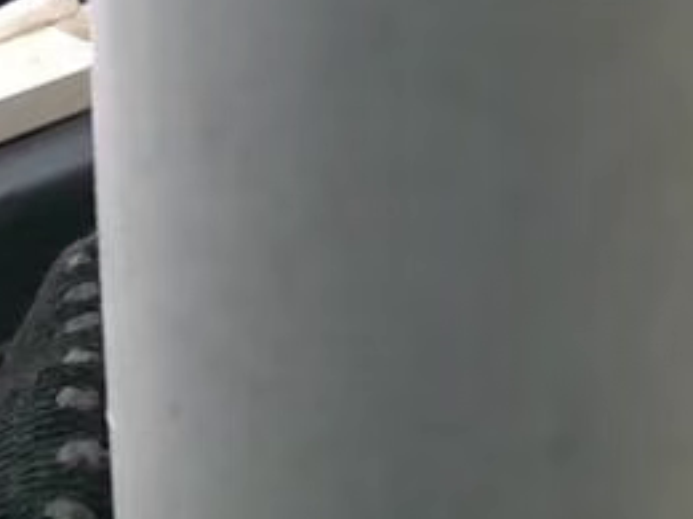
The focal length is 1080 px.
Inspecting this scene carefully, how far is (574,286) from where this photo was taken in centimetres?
5.6

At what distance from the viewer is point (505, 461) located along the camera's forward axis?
0.191 ft

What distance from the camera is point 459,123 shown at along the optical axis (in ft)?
0.174

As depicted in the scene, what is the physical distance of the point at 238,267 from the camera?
0.186 ft

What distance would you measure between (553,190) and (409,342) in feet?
0.035

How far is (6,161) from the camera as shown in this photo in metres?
0.746

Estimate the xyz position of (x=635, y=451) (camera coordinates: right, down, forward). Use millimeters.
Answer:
(15, 10, 60)

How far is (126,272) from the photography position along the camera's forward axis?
0.199ft

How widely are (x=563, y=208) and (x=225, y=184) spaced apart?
0.056ft

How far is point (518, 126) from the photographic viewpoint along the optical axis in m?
0.053

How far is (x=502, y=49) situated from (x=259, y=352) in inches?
0.79

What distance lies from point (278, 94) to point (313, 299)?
1.1cm

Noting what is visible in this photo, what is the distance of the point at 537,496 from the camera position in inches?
2.33

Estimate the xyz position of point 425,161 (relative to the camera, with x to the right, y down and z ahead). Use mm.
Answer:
(4, -5, 53)

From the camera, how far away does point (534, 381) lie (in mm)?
57

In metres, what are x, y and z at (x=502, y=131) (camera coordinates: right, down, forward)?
(0.007, -0.006, 0.053)
